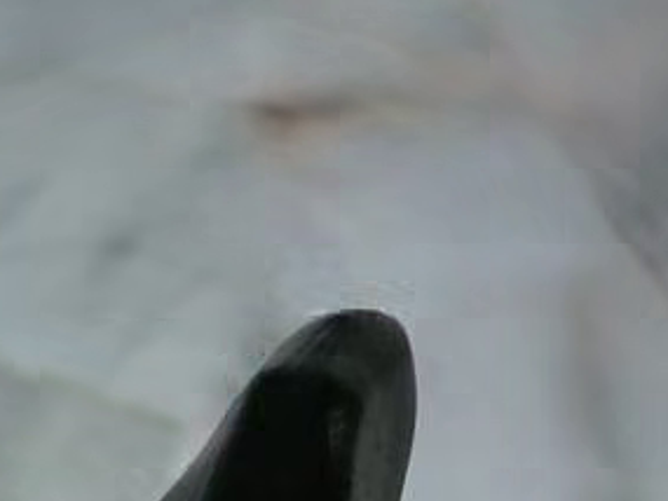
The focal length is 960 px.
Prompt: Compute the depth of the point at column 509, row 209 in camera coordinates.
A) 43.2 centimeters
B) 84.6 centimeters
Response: B) 84.6 centimeters

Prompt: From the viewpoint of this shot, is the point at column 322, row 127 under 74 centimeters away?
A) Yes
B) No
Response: B) No

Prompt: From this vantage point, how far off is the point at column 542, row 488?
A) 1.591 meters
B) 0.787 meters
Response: B) 0.787 meters

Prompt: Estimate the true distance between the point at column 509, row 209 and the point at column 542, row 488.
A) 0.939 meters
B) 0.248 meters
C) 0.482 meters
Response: B) 0.248 meters

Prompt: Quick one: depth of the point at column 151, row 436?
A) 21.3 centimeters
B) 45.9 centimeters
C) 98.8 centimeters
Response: C) 98.8 centimeters

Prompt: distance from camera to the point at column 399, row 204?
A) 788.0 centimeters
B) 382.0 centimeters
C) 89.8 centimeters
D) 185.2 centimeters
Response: C) 89.8 centimeters

